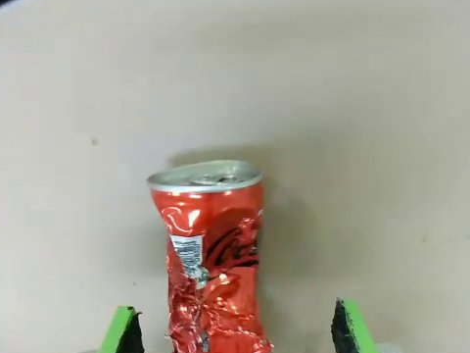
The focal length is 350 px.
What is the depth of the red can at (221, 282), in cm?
17.5
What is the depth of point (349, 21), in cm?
15.7
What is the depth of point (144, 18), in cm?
16.1
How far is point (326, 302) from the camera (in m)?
0.205
